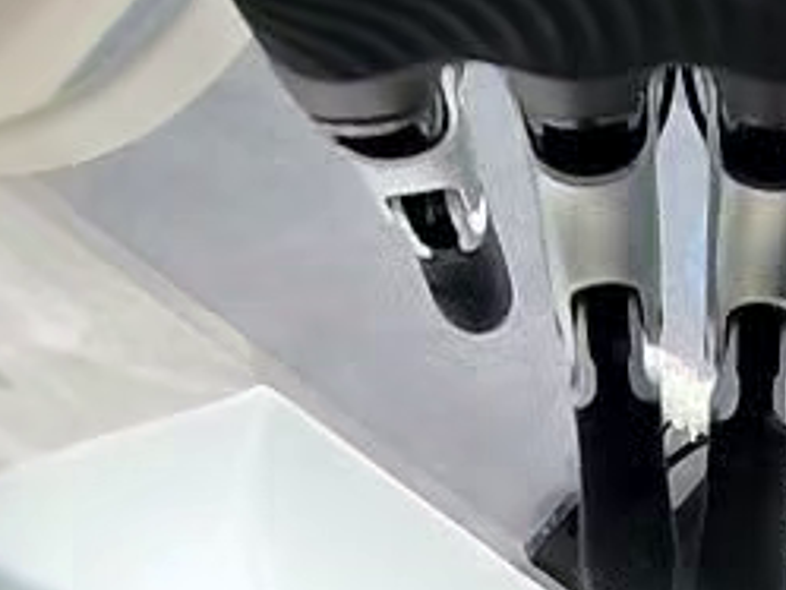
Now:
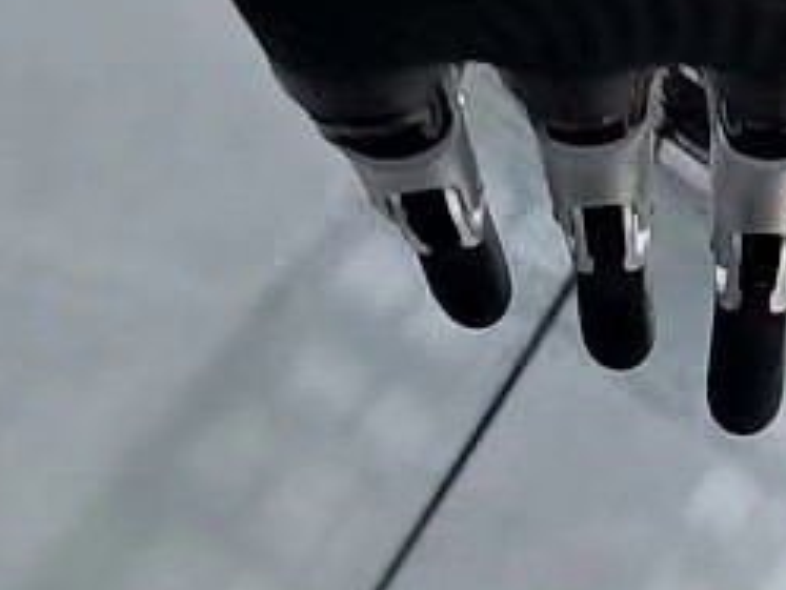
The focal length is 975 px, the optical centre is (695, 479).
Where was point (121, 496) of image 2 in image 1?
out of view
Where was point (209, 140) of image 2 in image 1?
out of view
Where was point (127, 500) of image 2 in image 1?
out of view
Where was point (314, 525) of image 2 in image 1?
out of view
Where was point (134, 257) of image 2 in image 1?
out of view
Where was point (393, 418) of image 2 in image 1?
out of view
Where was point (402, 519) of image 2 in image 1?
out of view
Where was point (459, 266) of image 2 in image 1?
on the gripper
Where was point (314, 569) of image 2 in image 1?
out of view
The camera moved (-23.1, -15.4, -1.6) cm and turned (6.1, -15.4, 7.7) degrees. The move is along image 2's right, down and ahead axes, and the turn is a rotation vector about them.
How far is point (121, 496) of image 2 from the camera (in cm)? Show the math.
Same point in image 1: out of view, so can't triangulate
Estimated depth ≈ 54.6 cm
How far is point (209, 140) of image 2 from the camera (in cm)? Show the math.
Same point in image 1: out of view, so can't triangulate
Estimated depth ≈ 55.0 cm
